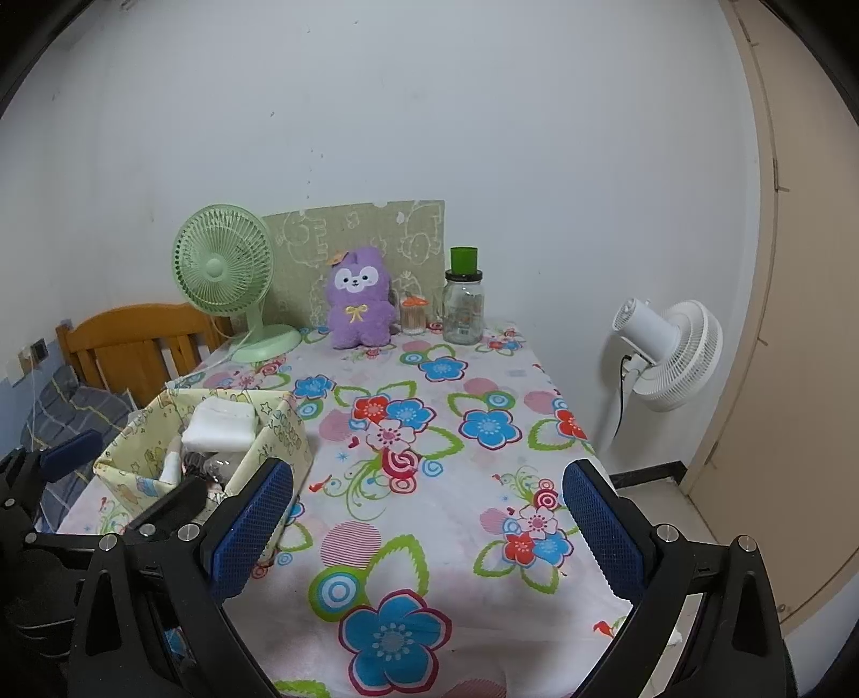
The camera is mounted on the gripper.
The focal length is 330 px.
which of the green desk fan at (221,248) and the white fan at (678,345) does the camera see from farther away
the white fan
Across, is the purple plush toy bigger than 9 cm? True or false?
true
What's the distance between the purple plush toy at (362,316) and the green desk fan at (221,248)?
30.6 cm
